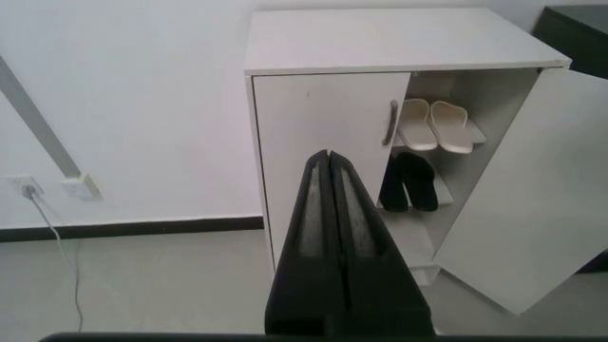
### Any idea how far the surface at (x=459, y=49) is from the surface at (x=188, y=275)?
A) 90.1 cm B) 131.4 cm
A) 90.1 cm

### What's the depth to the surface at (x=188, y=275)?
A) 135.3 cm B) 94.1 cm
B) 94.1 cm

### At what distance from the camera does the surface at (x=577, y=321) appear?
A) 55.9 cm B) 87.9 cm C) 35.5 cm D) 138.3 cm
B) 87.9 cm

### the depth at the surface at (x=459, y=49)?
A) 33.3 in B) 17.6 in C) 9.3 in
B) 17.6 in

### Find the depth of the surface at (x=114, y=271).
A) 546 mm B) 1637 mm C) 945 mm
C) 945 mm

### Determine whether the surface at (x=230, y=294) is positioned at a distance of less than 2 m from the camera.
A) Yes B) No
A) Yes

